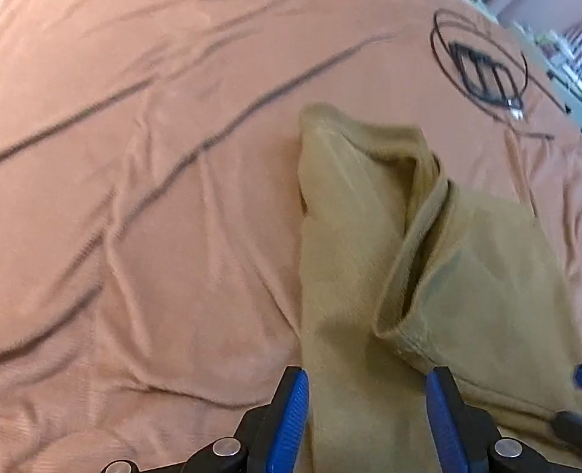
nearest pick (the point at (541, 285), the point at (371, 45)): the point at (541, 285)
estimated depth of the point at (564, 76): 109 cm
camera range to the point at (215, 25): 30 cm
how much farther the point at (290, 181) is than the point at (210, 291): 6 cm
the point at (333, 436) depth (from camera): 15 cm
